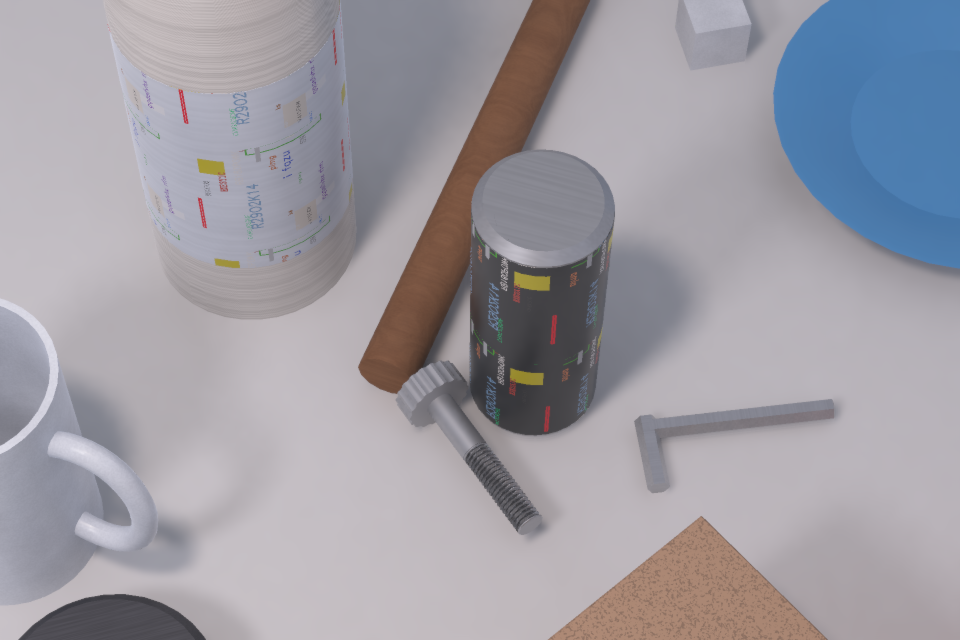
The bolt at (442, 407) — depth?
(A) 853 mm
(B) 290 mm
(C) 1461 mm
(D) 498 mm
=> A
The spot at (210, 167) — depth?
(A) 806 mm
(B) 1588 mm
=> A
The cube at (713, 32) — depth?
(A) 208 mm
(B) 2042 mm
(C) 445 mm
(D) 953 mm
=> D
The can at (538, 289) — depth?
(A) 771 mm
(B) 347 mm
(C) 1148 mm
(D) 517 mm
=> A
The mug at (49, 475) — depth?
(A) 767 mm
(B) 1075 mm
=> A
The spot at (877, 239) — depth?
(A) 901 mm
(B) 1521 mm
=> A
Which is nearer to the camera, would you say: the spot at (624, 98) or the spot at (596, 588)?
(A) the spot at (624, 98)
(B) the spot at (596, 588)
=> B
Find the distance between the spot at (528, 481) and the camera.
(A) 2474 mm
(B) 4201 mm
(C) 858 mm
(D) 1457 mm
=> C
